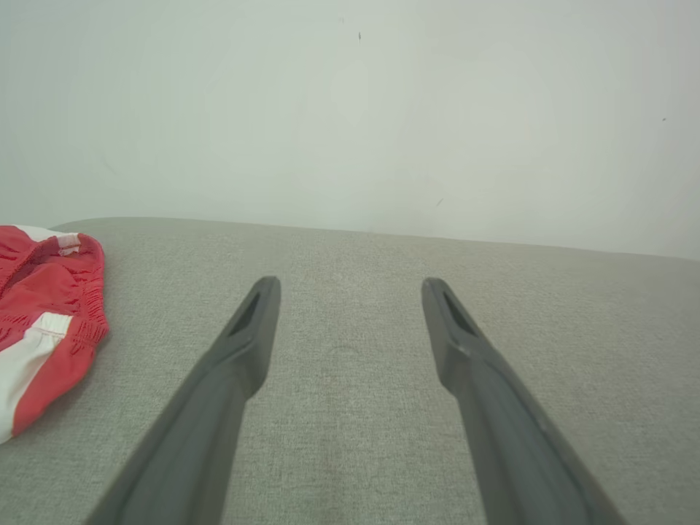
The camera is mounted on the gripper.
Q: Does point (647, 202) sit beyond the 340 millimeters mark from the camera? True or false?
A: true
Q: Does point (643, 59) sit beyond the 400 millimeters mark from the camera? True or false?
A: true
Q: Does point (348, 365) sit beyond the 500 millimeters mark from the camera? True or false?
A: false
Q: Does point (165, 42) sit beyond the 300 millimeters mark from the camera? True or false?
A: true
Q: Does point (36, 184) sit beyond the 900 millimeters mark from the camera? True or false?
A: false
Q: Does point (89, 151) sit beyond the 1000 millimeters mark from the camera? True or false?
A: false
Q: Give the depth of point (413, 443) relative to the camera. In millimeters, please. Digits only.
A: 206
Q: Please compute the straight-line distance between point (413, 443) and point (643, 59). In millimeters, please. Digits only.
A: 752
